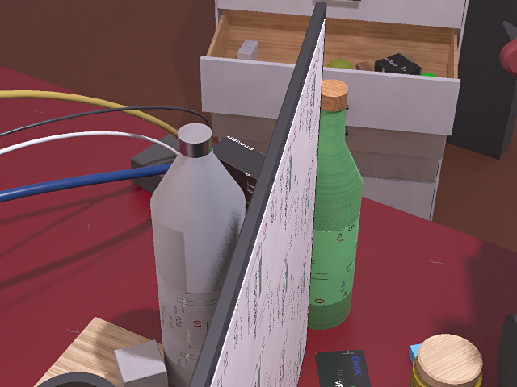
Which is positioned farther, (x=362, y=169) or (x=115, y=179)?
(x=362, y=169)

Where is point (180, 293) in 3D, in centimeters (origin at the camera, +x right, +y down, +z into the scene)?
(-7.4, 9.6, 90.0)

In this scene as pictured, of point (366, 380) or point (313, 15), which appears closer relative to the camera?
point (313, 15)

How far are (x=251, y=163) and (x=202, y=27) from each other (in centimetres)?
239.4

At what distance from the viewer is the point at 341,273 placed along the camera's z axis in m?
1.017

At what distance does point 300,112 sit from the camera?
0.627m

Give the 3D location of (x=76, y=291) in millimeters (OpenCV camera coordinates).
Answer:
(-214, 115, 1110)

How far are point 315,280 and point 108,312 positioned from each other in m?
0.247

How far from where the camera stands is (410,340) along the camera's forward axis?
105.6 centimetres

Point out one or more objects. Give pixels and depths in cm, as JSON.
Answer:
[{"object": "block", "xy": [140, 366], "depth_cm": 96.8}]

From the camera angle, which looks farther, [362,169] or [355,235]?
[362,169]

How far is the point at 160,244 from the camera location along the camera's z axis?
0.877 meters

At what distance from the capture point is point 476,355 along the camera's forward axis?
34.78 inches

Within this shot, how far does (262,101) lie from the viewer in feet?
6.926

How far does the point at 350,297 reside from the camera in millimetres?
1066

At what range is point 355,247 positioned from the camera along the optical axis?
1.017m

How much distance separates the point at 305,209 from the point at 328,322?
34.6 centimetres

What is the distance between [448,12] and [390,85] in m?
0.247
